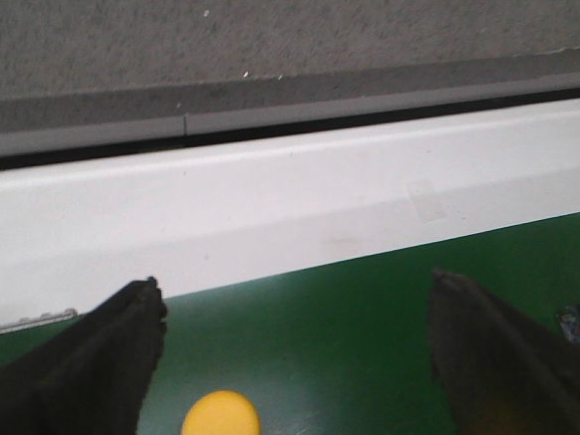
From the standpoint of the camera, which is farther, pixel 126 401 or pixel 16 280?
pixel 16 280

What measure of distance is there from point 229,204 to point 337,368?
0.189m

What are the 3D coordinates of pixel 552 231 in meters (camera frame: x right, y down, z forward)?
(0.220, 0.012, 0.411)

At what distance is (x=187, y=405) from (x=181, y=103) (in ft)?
0.798

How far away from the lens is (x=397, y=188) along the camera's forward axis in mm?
495

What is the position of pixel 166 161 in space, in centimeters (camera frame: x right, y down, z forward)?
(-11.9, -5.4, 47.1)

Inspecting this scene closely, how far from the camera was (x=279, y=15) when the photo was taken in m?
0.452

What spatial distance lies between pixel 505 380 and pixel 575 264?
373 mm

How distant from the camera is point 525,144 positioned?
0.548 metres

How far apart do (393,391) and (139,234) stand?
0.245 m

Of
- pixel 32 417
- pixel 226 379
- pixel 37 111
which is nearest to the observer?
pixel 32 417

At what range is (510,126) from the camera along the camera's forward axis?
558mm

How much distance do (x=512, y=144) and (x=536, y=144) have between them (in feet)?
0.098

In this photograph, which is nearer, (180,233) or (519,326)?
(519,326)

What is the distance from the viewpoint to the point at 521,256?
39.7 cm

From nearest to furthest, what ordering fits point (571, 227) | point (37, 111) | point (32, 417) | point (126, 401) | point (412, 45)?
1. point (32, 417)
2. point (126, 401)
3. point (37, 111)
4. point (571, 227)
5. point (412, 45)

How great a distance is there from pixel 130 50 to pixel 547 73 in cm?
42.2

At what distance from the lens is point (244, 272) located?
0.428 meters

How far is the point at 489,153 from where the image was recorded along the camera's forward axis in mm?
534

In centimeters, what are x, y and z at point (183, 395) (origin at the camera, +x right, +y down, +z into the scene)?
(-6.7, 11.3, 31.7)

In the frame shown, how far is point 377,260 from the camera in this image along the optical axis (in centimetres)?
37.7

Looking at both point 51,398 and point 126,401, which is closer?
point 51,398

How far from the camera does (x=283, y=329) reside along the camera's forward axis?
13.54 inches
